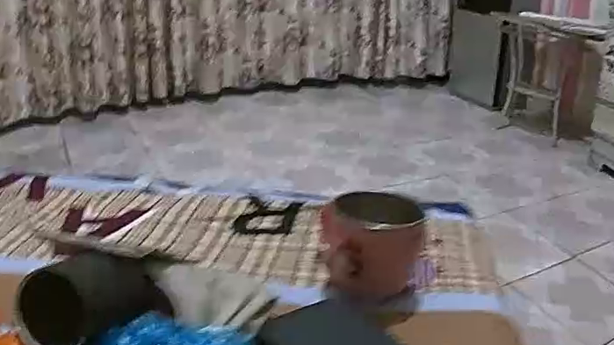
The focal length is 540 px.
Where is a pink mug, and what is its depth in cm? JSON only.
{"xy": [374, 235], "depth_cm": 39.2}
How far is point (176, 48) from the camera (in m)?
2.443
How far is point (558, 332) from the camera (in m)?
1.108
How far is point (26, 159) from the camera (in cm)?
200.5
